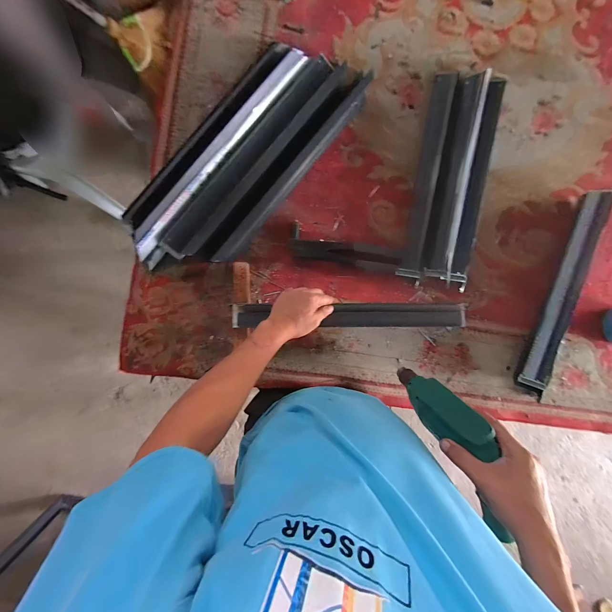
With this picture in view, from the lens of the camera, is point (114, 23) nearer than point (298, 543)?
No

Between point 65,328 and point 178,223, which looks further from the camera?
point 65,328

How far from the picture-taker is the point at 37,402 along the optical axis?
1473mm

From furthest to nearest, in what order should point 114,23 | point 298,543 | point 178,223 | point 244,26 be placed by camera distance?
point 114,23
point 244,26
point 178,223
point 298,543

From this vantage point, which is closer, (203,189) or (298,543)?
(298,543)

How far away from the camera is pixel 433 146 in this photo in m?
0.61

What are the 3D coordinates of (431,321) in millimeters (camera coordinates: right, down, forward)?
(276, 33, 604)

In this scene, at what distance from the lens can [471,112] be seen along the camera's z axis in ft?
2.04

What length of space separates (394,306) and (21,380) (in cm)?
199.0

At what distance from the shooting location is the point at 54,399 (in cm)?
150.4

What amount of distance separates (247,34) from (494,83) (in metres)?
0.58

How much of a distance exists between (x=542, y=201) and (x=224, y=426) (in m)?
0.84

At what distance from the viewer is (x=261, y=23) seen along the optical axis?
24.23 inches

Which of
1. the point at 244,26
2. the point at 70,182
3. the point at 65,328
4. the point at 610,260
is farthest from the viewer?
the point at 65,328

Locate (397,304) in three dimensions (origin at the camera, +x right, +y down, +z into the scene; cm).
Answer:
(20.6, -0.3, 61.9)

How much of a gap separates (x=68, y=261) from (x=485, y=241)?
197.9 centimetres

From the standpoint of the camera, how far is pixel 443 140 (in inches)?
23.87

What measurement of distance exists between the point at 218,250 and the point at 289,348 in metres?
0.26

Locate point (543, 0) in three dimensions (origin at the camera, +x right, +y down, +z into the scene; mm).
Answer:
(563, -725, 652)

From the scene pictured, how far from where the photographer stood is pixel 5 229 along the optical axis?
1.34 meters

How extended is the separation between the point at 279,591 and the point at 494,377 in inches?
26.63

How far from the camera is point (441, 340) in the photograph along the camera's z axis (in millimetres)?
648

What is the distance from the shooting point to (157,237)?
54.9 centimetres
